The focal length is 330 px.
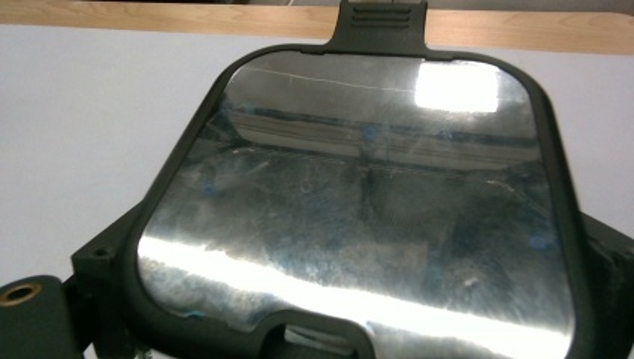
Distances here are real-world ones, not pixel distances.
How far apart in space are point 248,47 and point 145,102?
0.282 feet

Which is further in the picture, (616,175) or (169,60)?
(169,60)

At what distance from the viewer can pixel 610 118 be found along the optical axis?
176 millimetres

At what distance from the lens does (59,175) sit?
0.612ft

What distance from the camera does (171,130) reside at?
20.0cm

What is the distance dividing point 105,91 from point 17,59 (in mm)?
113

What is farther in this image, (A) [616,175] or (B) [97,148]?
(B) [97,148]

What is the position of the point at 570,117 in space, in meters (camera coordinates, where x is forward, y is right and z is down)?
(0.179, 0.141, -0.034)

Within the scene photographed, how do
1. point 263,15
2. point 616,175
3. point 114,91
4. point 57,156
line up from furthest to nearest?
1. point 263,15
2. point 114,91
3. point 57,156
4. point 616,175

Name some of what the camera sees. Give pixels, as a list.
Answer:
- dark-rimmed mirror-like lid (359, 217)

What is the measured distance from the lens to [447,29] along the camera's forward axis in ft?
0.925

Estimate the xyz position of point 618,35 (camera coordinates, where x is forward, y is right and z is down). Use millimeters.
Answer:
(262, 244, -117)

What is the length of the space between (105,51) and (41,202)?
150 mm

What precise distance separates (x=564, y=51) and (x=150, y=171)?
0.315 meters

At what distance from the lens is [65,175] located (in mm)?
186

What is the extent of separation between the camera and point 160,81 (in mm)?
233

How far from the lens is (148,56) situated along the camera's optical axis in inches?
10.02

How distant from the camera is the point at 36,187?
183 millimetres
